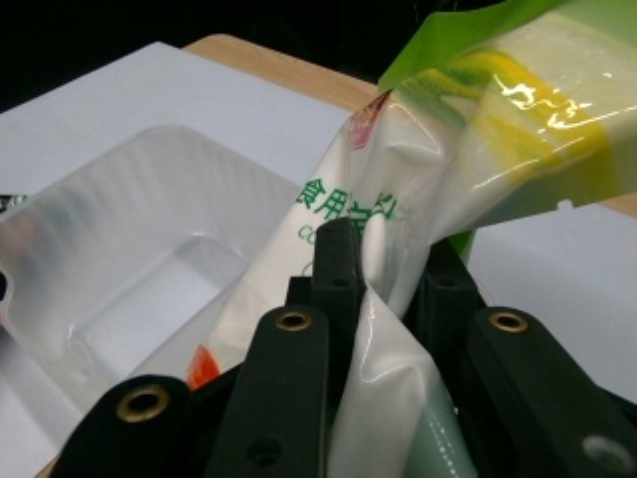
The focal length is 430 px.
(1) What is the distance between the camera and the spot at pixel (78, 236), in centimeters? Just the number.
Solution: 27.0
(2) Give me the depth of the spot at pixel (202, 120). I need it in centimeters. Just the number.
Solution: 44.1
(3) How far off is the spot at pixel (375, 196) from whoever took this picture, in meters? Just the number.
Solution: 0.121
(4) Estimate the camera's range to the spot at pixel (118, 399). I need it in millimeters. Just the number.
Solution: 60
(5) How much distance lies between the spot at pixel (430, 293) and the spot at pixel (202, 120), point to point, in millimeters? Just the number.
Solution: 404
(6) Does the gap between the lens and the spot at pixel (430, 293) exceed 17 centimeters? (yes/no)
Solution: No
